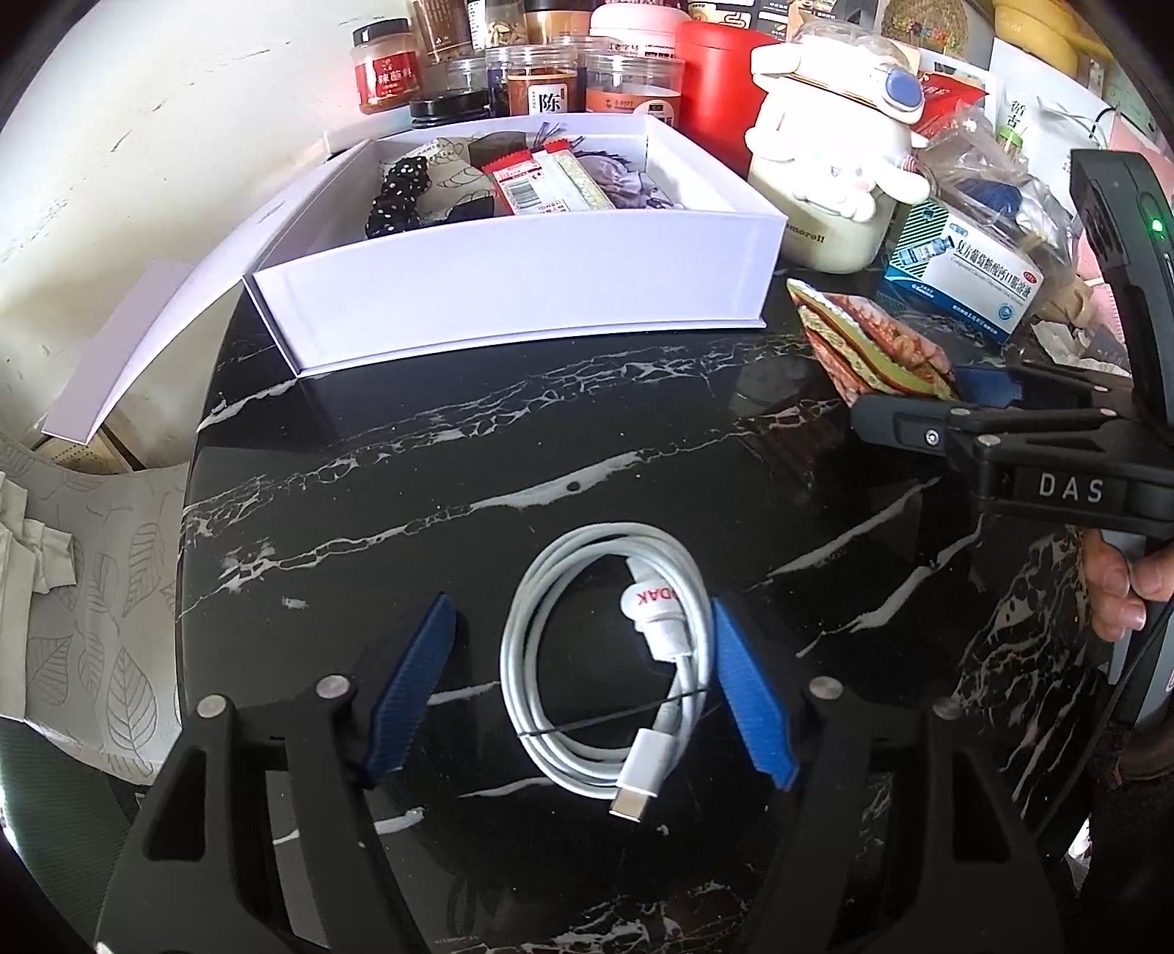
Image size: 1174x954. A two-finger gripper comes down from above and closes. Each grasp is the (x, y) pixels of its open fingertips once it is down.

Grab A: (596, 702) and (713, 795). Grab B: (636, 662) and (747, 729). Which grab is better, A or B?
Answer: A

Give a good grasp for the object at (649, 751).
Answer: [[599, 710], [713, 782]]

